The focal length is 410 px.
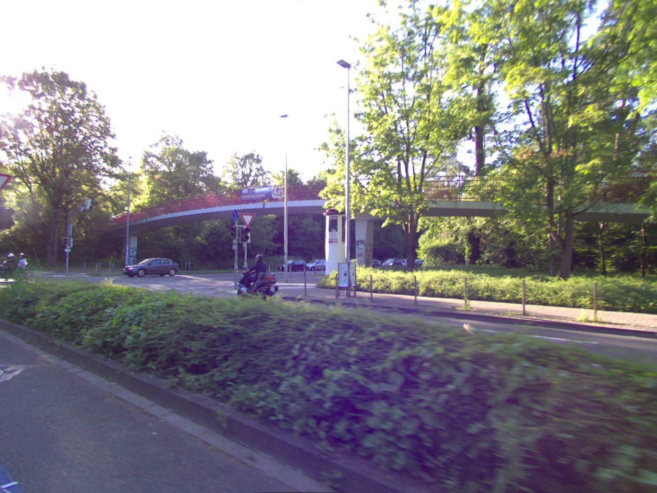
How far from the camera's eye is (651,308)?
11.6m

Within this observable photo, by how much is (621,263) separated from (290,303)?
845 inches

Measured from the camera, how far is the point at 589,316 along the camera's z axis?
400 inches

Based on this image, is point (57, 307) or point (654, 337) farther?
point (654, 337)

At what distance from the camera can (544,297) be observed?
1339 cm

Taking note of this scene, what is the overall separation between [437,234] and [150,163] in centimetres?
4447

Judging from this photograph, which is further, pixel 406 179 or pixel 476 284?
pixel 406 179

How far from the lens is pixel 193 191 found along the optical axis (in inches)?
2231

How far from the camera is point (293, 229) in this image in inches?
2574

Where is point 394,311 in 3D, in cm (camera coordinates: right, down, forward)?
(199, 192, 1261)

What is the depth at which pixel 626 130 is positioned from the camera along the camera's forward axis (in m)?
11.0

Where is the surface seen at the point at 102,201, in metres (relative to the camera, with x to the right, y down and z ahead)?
(-22.75, -4.39, 39.73)

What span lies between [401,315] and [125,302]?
8082 millimetres

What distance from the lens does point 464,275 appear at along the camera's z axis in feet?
53.0

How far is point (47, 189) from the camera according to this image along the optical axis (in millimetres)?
38246

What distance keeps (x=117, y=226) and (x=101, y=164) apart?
11.5 metres

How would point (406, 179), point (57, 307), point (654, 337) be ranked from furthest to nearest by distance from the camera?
point (406, 179)
point (654, 337)
point (57, 307)

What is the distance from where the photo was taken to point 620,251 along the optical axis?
22.2m

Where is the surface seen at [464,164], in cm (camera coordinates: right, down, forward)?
(1122, -660, 3488)

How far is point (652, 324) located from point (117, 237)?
175 feet

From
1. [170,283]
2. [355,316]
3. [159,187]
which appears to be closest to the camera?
[355,316]

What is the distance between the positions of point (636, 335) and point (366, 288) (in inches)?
385

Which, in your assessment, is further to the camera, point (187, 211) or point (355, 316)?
point (187, 211)
